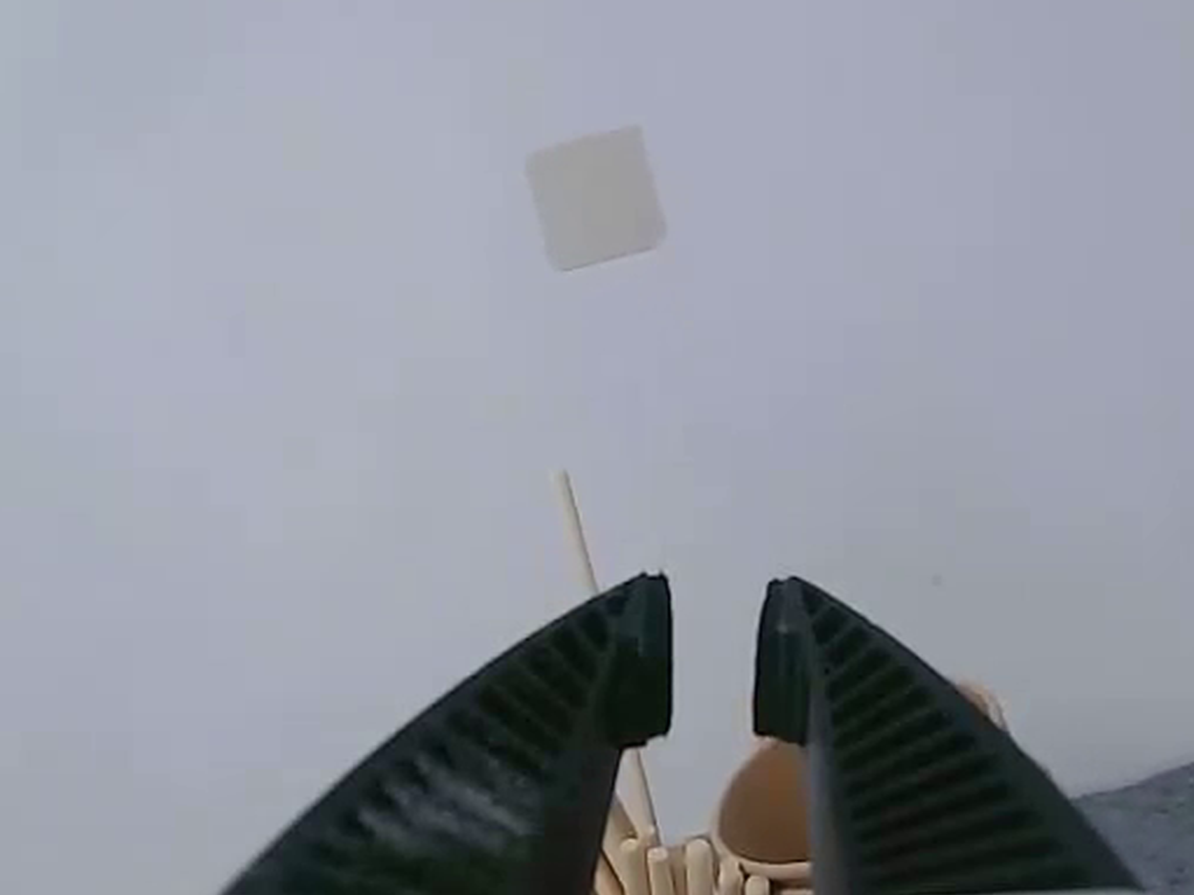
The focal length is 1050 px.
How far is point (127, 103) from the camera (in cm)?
48.9
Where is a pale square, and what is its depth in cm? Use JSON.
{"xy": [597, 197], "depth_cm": 49.8}
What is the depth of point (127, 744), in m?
0.535
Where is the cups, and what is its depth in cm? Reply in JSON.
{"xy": [765, 805], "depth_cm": 27.3}
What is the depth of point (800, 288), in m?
0.505
